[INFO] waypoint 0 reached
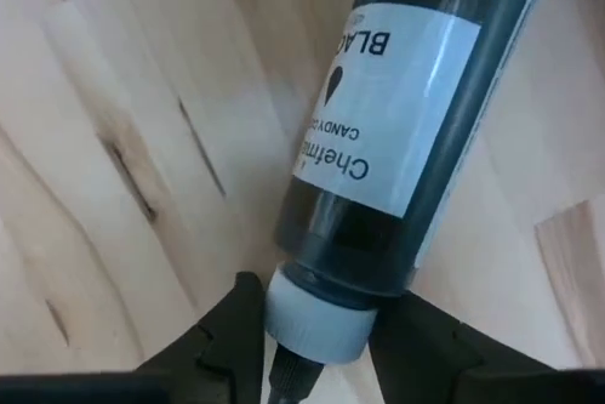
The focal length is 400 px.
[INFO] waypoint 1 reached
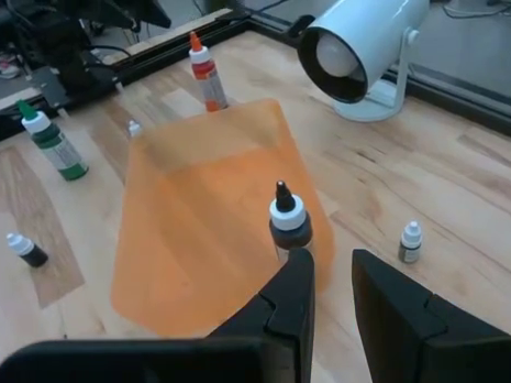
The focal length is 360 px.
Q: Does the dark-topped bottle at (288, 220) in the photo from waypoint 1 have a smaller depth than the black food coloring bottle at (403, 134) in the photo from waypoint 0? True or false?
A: false
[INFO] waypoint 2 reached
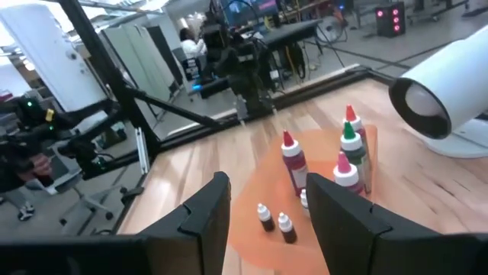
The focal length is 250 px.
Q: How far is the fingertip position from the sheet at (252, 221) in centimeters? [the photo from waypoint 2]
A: ~30.3cm
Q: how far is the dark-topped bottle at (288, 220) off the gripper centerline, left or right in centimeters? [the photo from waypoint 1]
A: 2.0cm to the left
